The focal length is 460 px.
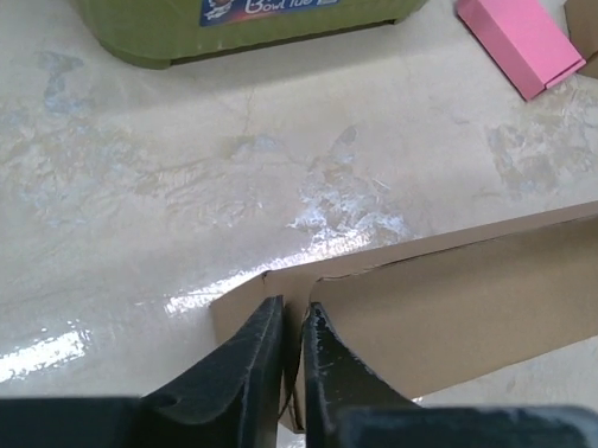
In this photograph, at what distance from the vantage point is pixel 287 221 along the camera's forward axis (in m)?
0.384

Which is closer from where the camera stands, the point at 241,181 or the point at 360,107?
the point at 241,181

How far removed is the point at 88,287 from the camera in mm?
329

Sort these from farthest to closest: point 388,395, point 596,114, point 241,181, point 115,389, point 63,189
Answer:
point 596,114 > point 241,181 > point 63,189 > point 115,389 > point 388,395

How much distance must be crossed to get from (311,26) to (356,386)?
380 millimetres

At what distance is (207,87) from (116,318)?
0.203 meters

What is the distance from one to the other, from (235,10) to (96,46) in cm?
12.9

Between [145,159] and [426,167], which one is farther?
[426,167]

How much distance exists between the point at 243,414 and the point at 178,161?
13.08 inches

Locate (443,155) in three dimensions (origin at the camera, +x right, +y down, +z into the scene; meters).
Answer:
(0.141, -0.067, 0.447)

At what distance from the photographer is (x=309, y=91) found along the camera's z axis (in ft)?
1.400

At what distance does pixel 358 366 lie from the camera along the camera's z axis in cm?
8.9

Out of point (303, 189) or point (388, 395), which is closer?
point (388, 395)

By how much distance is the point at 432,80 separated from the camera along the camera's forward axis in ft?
1.547

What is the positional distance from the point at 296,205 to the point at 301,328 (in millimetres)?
280

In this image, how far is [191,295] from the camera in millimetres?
346

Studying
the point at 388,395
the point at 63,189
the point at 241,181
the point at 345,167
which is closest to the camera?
the point at 388,395

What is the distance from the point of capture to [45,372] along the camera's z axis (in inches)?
12.08

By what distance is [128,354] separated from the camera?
32.3 cm

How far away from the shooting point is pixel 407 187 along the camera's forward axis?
0.425m

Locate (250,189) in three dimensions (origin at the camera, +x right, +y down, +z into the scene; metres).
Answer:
(-0.039, -0.029, 0.383)

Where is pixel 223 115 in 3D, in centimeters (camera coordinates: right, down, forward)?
(-6.4, -9.2, 39.7)

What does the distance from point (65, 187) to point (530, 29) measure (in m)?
0.490
